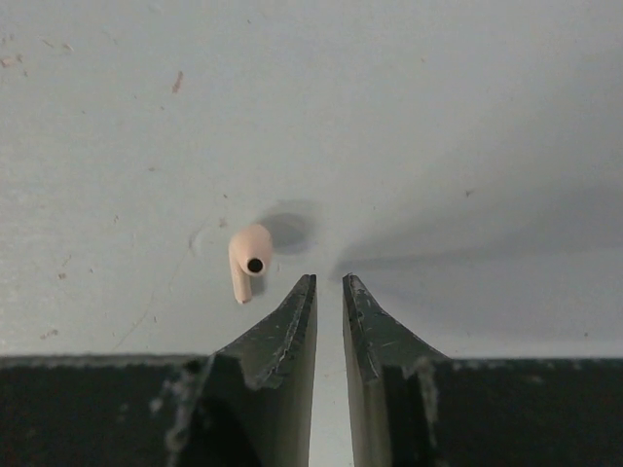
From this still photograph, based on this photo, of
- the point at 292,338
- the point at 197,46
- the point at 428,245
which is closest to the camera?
the point at 292,338

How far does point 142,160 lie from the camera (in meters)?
0.15

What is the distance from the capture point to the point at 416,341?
0.282ft

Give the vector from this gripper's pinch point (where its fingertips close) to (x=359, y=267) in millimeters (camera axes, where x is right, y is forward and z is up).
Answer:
(12, 9, 5)

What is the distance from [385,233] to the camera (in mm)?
155

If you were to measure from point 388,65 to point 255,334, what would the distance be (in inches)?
3.82

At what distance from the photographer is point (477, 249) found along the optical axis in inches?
6.15

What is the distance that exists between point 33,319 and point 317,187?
122mm

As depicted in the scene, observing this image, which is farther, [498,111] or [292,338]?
[498,111]

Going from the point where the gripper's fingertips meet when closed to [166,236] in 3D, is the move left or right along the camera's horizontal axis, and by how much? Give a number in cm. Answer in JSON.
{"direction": "left", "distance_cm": 5.9}

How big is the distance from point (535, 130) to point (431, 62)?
0.04 metres

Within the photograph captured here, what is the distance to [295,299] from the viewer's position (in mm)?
116

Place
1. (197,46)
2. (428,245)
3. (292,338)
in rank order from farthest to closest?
(428,245), (197,46), (292,338)

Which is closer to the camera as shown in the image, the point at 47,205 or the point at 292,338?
the point at 292,338

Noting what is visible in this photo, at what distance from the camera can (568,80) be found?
13.8cm

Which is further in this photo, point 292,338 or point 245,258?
point 245,258

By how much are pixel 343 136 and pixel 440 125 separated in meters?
0.03

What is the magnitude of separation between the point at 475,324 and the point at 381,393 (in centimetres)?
13.7

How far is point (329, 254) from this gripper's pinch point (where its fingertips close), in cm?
1.3

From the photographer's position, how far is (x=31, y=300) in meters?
0.16

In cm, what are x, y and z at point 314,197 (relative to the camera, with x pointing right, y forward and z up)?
(0.1, 15.0, 1.3)

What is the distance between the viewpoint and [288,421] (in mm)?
56

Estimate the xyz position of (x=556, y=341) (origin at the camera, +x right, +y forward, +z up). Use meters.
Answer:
(0.102, 0.168, -0.045)

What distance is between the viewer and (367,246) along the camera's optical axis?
0.16 m

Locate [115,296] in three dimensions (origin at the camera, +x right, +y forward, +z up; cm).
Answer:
(-7.5, 16.2, -2.4)

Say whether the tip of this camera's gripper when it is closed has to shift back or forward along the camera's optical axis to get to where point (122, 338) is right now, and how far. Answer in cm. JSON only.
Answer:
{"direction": "forward", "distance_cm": 1.8}
